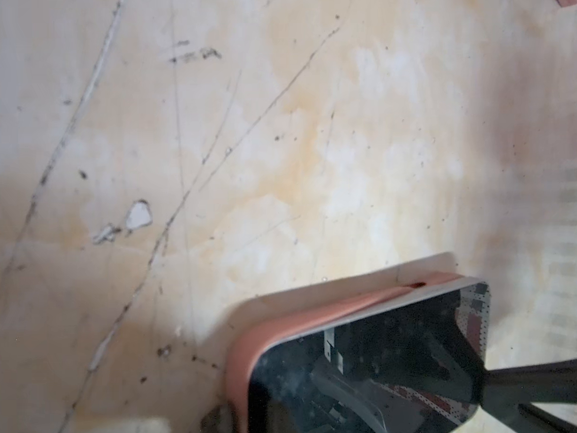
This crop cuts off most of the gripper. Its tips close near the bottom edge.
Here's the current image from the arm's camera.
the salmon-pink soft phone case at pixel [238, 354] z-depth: 97 mm
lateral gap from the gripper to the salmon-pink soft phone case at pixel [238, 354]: Left: 2 mm
